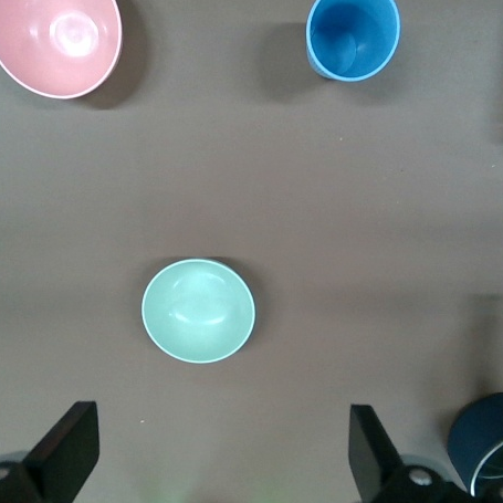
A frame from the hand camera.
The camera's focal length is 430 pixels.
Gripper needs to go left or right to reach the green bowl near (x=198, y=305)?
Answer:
left
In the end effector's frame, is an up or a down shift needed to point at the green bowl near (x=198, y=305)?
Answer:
down
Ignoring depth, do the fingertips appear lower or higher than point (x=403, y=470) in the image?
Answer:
higher
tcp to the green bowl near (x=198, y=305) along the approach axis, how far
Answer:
about 394 mm
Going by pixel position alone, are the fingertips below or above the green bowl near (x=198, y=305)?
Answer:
below
